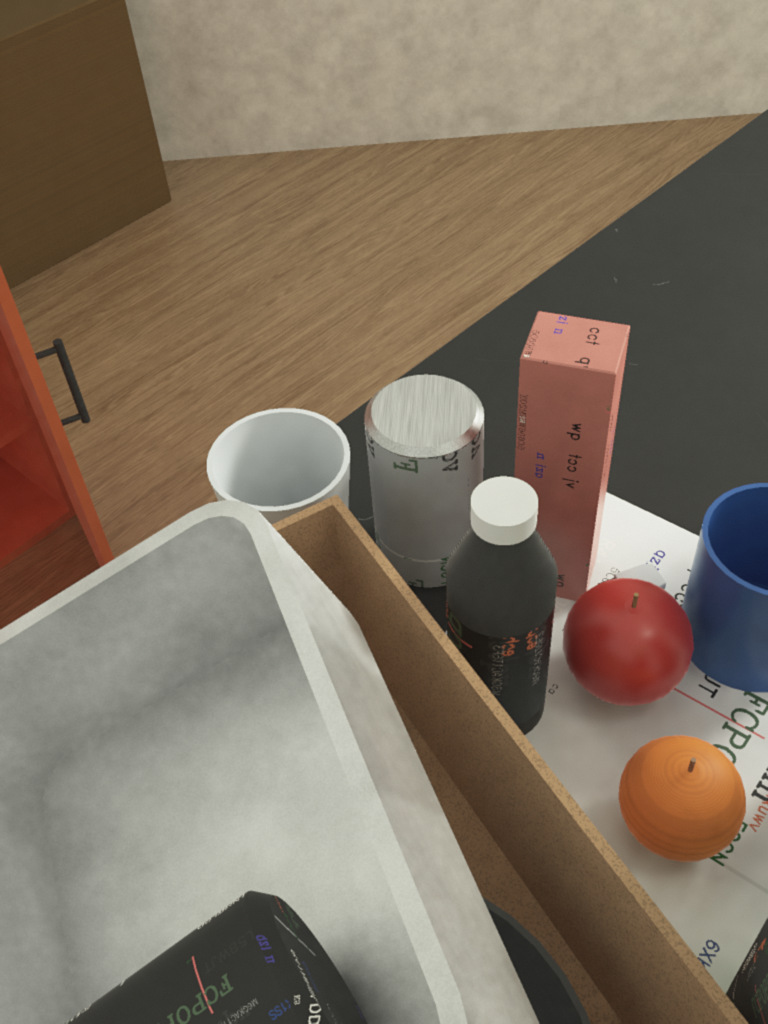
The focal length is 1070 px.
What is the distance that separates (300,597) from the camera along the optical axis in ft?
1.331

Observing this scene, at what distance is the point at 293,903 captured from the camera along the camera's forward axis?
429mm

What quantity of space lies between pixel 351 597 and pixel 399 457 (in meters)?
0.084

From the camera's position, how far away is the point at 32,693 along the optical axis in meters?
0.478

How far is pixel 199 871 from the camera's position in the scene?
17.88 inches

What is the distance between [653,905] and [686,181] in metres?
0.714

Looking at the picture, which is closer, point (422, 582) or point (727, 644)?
point (727, 644)

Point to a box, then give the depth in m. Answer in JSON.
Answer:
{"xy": [569, 434], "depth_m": 0.546}

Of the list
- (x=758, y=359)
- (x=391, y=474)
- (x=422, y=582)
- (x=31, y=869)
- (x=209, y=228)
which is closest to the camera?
(x=31, y=869)

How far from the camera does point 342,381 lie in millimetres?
2115

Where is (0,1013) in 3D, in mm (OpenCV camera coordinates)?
(-143, 187, 398)

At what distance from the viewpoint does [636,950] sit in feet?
1.402

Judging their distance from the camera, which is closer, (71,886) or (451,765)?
(71,886)

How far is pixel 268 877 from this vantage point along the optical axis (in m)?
0.440

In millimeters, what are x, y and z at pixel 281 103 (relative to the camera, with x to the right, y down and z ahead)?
(-251, -1000, 2617)

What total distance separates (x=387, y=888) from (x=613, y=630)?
0.663ft

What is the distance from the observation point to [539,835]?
47.6 cm

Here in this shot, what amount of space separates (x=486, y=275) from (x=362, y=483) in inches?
66.47
